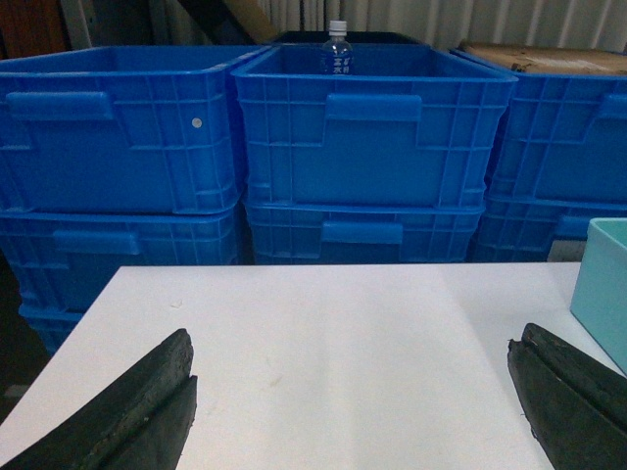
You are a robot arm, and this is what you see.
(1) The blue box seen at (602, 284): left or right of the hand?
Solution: right
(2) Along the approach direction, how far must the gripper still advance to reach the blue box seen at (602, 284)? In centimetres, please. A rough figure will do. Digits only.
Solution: 21
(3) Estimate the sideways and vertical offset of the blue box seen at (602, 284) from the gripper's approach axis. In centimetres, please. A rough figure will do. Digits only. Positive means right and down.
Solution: (25, 14)
